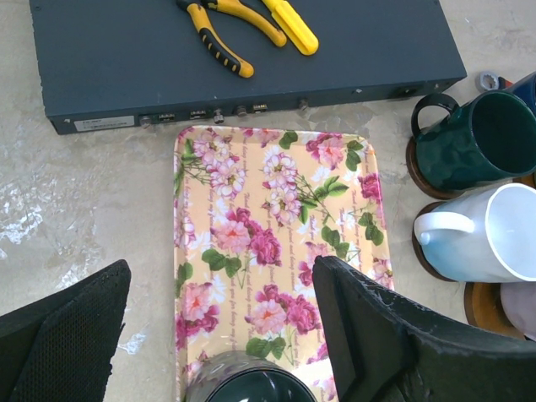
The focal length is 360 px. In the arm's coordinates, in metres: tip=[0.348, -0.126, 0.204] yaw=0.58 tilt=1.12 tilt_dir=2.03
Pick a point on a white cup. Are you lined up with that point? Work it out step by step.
White cup: at (493, 250)
Going straight down, the gripper lands at: (186, 286)
Offset right in the image ≈ 0.246 m
Offset up in the image ≈ 0.027 m
Image right, in the arm's axes = (cos(yaw), sin(yaw)) = (cos(0.58), sin(0.58)) = (0.836, 0.548)
Image up, in the arm's axes = (-sin(yaw), cos(yaw)) = (-0.548, 0.836)
Move = offset right * image right + offset up * image up = 0.246 * (0.836, 0.548) + 0.027 * (-0.548, 0.836) = (0.191, 0.157) m
Target = tip + move = (0.348, -0.126) + (0.191, 0.157) = (0.539, 0.031) m
Distance to move = sqrt(0.191^2 + 0.157^2) = 0.247 m
Lined up (within 0.02 m)? 0.247 >= 0.02, so no
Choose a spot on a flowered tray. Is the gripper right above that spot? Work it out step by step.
Flowered tray: at (277, 188)
Going straight down, the gripper lands at: (186, 286)
Offset right in the image ≈ 0.086 m
Offset up in the image ≈ 0.097 m
Image right, in the arm's axes = (cos(yaw), sin(yaw)) = (cos(0.58), sin(0.58)) = (0.836, 0.548)
Image up, in the arm's axes = (-sin(yaw), cos(yaw)) = (-0.548, 0.836)
Move = offset right * image right + offset up * image up = 0.086 * (0.836, 0.548) + 0.097 * (-0.548, 0.836) = (0.019, 0.128) m
Target = tip + move = (0.348, -0.126) + (0.019, 0.128) = (0.367, 0.002) m
Distance to move = sqrt(0.019^2 + 0.128^2) = 0.129 m
Lined up (within 0.02 m)? 0.129 >= 0.02, so no
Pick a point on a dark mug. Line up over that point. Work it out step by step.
Dark mug: at (468, 150)
Going straight down, the gripper lands at: (186, 286)
Offset right in the image ≈ 0.252 m
Offset up in the image ≈ 0.123 m
Image right, in the arm's axes = (cos(yaw), sin(yaw)) = (cos(0.58), sin(0.58)) = (0.836, 0.548)
Image up, in the arm's axes = (-sin(yaw), cos(yaw)) = (-0.548, 0.836)
Move = offset right * image right + offset up * image up = 0.252 * (0.836, 0.548) + 0.123 * (-0.548, 0.836) = (0.143, 0.241) m
Target = tip + move = (0.348, -0.126) + (0.143, 0.241) = (0.491, 0.115) m
Distance to move = sqrt(0.143^2 + 0.241^2) = 0.280 m
Already lined up (within 0.02 m)? 0.280 >= 0.02, so no
